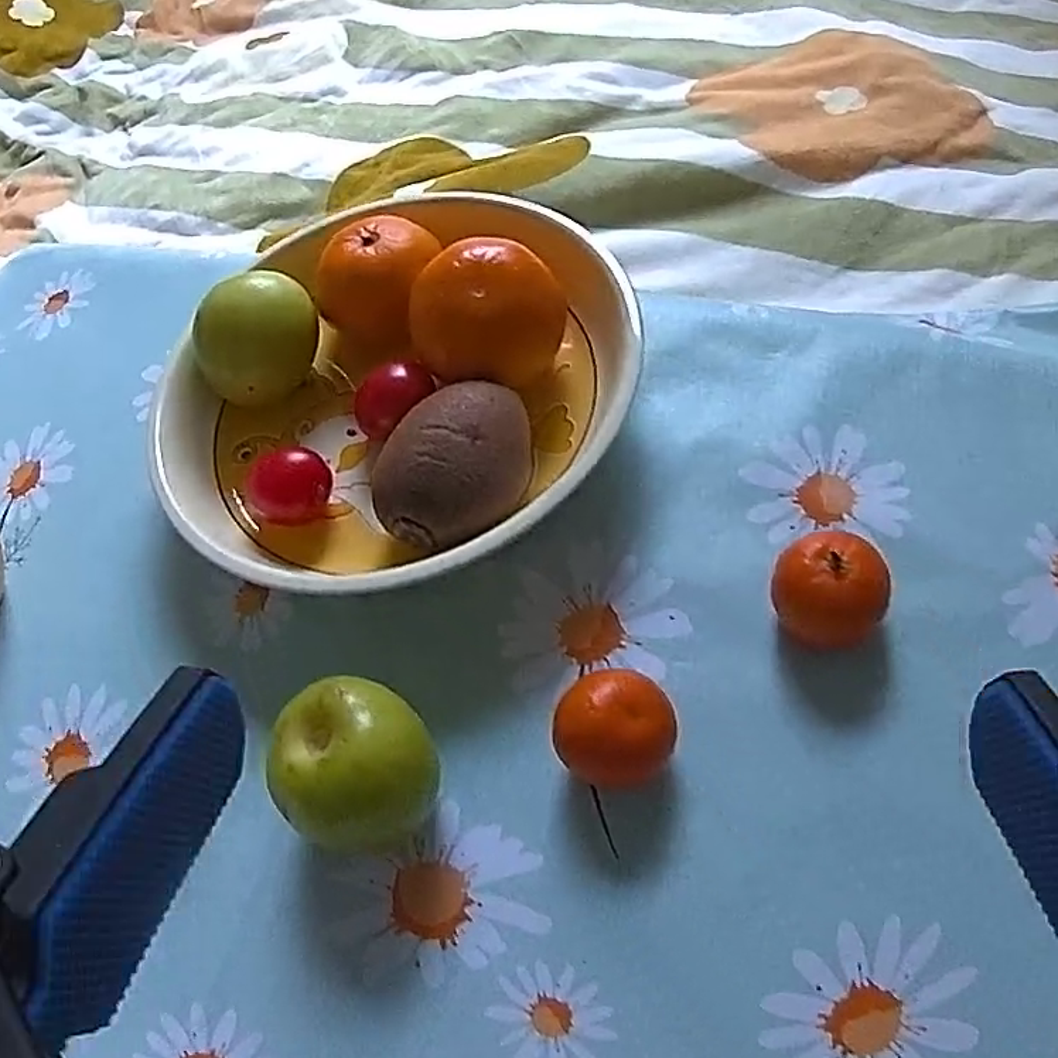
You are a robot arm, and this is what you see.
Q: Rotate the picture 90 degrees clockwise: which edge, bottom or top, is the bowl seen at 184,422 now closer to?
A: top
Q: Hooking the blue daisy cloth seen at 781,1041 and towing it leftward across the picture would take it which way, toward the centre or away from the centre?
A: toward the centre
